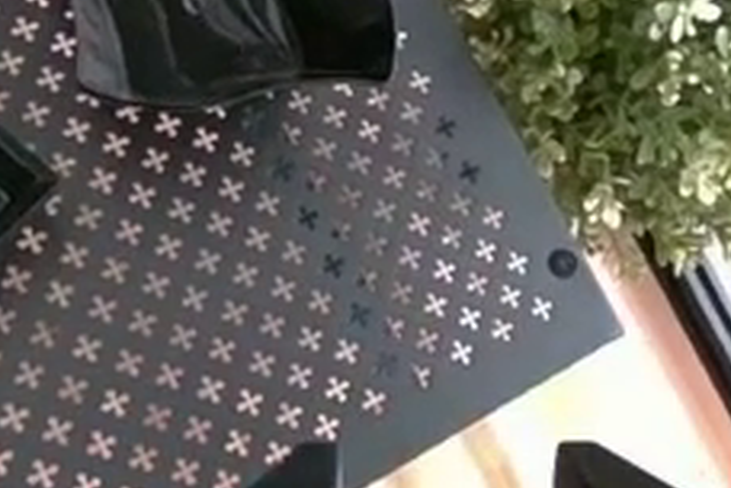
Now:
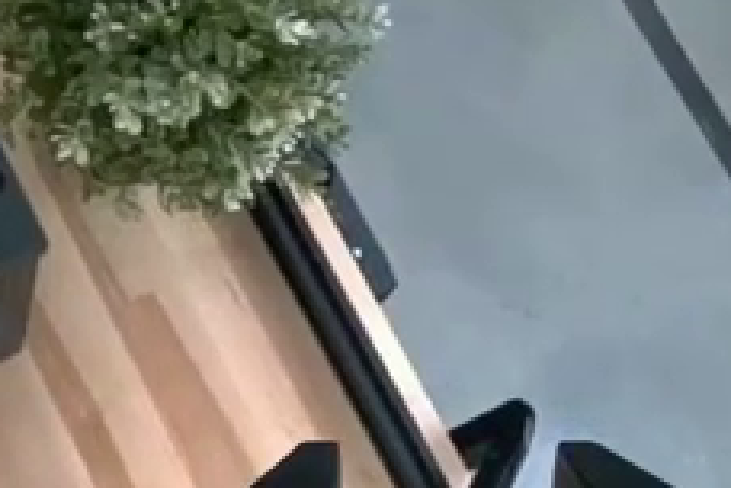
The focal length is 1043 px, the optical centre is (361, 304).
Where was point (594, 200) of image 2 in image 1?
out of view
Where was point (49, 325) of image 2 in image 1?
hidden
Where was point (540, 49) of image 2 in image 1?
out of view
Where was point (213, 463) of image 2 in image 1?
out of view
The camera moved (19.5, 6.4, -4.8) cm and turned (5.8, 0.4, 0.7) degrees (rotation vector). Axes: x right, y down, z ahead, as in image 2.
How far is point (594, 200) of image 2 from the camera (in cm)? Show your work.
Match in image 1: out of view, so can't triangulate
Estimated depth ≈ 179.1 cm
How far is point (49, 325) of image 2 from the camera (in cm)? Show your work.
Match in image 1: hidden, so can't triangulate
Estimated depth ≈ 52.0 cm
